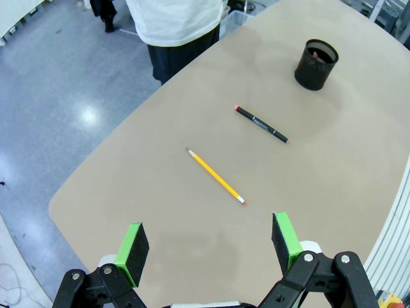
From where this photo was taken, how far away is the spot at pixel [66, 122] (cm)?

About 161.8 cm.

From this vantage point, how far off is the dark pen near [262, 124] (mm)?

Maybe 477 mm.

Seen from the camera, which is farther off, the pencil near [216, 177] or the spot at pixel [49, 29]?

The spot at pixel [49, 29] is farther.

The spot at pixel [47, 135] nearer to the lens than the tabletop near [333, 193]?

no

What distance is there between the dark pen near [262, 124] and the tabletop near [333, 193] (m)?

Close to 0.210 m.

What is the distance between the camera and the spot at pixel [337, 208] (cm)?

The spot at pixel [337, 208] sits about 41.5 cm away.

